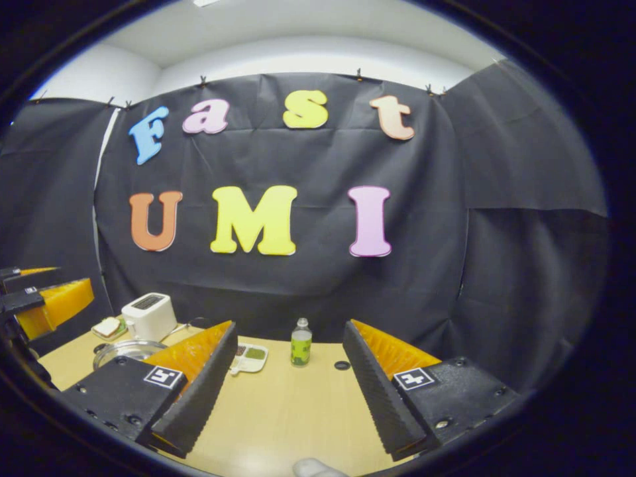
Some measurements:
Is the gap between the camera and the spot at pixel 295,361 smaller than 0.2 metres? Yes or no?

No.

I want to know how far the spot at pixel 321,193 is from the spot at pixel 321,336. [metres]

Around 0.702 metres.

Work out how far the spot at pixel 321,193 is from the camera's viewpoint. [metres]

Around 0.842 metres.

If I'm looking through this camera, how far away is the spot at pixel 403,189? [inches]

Around 31.9 inches.

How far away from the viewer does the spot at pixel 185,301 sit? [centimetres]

Around 78.3 centimetres.

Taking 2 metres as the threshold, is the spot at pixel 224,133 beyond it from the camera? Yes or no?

No.

